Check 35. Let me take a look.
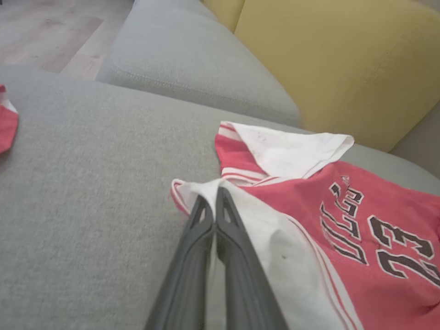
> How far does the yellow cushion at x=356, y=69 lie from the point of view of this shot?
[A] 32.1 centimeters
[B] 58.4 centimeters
B
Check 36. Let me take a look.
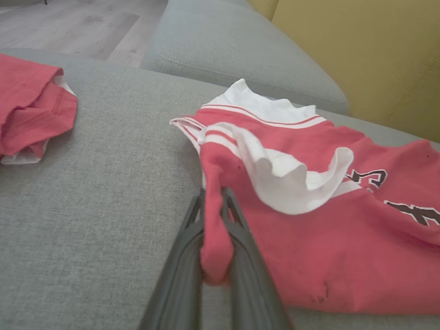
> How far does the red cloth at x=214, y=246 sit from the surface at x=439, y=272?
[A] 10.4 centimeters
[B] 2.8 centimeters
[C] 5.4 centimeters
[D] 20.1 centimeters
D
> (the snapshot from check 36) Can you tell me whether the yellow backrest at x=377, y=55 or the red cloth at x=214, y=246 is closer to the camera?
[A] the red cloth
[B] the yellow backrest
A
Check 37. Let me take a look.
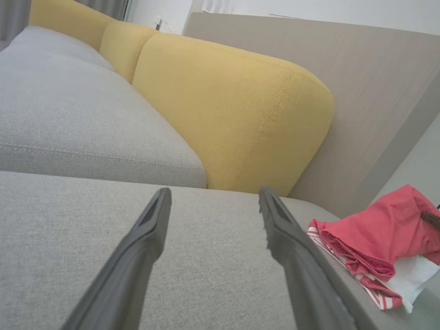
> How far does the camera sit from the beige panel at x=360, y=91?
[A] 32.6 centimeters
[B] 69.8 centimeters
B
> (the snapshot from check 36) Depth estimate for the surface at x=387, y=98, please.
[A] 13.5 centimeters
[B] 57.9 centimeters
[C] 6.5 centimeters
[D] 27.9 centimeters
B
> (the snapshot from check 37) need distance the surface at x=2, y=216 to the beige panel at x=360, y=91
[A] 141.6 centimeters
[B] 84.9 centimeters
B
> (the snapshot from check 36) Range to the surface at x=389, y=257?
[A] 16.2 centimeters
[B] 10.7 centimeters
A
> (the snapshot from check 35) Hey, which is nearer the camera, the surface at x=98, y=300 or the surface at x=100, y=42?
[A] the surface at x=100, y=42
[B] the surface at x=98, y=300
B
